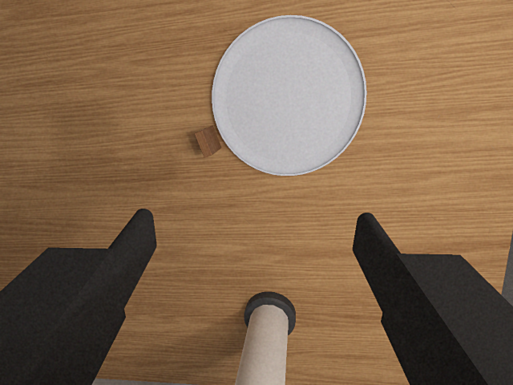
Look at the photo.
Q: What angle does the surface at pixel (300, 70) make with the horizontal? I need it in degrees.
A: 0°
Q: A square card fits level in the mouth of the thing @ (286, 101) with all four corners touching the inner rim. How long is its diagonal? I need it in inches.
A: 8.0 in
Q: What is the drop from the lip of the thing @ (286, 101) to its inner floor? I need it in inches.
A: 0.4 in
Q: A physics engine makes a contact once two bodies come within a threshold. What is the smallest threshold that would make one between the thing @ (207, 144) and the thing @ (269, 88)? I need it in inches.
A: 0.4 in
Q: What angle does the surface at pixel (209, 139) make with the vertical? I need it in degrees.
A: 1°
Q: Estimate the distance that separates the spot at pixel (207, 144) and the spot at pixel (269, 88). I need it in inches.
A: 4.6 in
